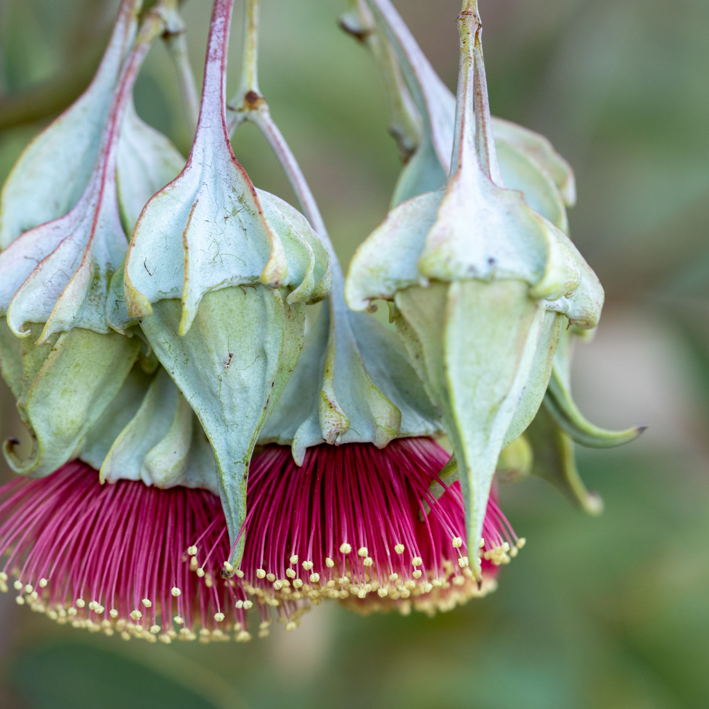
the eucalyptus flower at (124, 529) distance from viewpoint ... 188 mm.
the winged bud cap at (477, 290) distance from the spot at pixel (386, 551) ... 39 mm.
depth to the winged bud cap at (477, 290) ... 155 mm.
